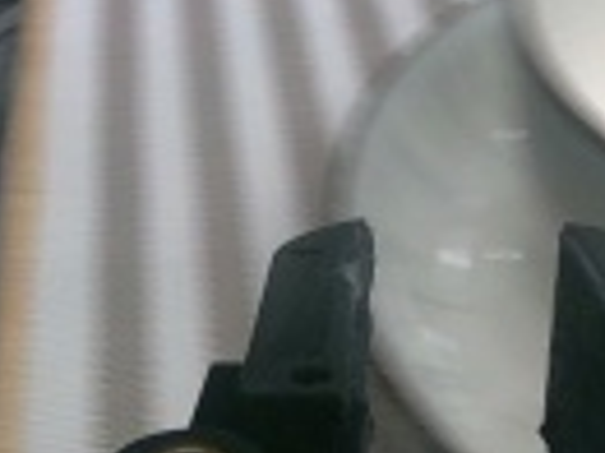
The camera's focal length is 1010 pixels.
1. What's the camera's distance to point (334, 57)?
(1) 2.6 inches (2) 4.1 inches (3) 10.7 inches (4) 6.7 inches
3
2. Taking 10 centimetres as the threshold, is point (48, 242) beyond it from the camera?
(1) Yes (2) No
1
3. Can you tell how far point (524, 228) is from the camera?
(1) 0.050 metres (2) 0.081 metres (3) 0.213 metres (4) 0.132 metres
3
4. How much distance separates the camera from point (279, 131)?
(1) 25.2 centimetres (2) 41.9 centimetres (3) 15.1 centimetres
1
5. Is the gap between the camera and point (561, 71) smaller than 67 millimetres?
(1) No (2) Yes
1
